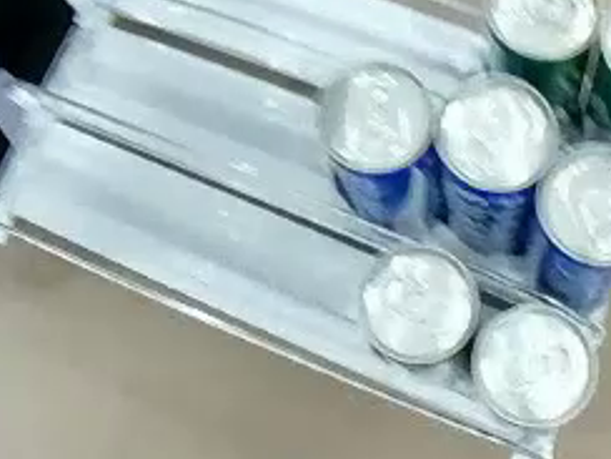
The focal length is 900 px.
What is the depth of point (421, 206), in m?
0.443
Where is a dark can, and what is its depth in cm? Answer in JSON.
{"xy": [597, 191], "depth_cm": 37.2}
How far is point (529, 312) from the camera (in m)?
0.383
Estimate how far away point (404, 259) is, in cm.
39.2
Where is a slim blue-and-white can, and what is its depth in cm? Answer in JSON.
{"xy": [497, 134], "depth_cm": 37.6}
